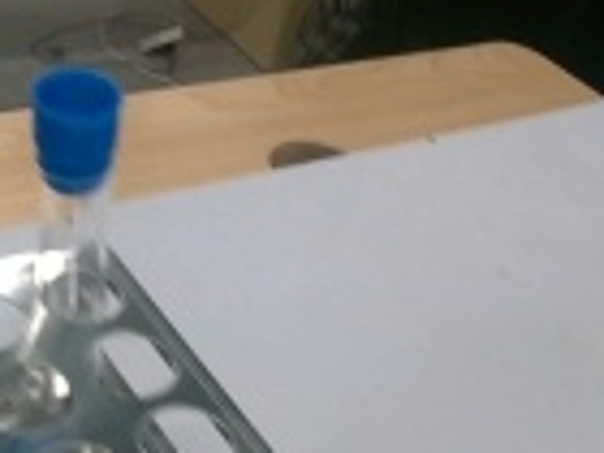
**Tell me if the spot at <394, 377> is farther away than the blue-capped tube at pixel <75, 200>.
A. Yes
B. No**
A

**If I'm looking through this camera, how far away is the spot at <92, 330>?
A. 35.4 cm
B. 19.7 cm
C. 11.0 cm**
B

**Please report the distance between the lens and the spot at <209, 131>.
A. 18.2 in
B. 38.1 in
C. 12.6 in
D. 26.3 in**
A

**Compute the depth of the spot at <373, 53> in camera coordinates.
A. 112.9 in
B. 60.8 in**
B

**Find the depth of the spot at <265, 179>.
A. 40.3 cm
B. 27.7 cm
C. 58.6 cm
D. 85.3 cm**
A

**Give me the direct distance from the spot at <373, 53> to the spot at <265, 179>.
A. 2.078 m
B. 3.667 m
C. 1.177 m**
C

